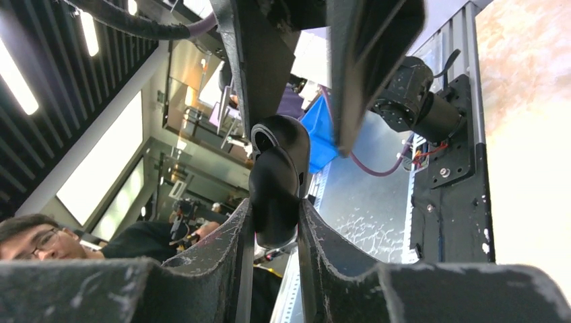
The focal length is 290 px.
**Who's closer to the camera, the spot at (x=227, y=77) or the spot at (x=67, y=66)?**
The spot at (x=227, y=77)

**is the spot at (x=114, y=202) further away than 9 feet from cam
True or false?**
True

**Find which of the spot at (x=481, y=174) and the spot at (x=123, y=214) lies farther from the camera.**
The spot at (x=123, y=214)

**Checking: how far is the spot at (x=152, y=210) from my camera right now (feet)?**
Around 17.2 feet

**Estimate the distance that separates the spot at (x=227, y=77) and the spot at (x=123, y=214). Use feet.**
Around 17.1 feet

**More than 9 feet between the camera and the spot at (x=194, y=120)? True or false?**
True

**What is the true 3D distance from the spot at (x=152, y=210) to the spot at (x=114, y=202) (feet)?**
Around 2.1 feet

**Give the 3D distance separating the spot at (x=67, y=66) and the spot at (x=481, y=174). Use feet.**
Around 13.8 feet

